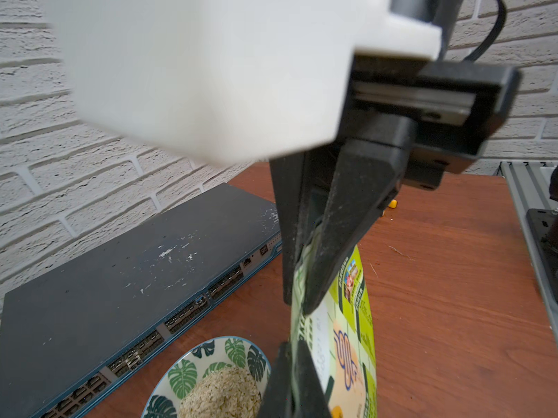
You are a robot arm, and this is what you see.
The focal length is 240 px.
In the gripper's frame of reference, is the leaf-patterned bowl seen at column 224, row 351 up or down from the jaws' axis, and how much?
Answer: 15.3 cm down.
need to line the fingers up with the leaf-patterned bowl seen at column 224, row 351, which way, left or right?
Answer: Left.
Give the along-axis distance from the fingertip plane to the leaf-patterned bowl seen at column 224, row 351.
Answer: Approx. 10.5 cm.
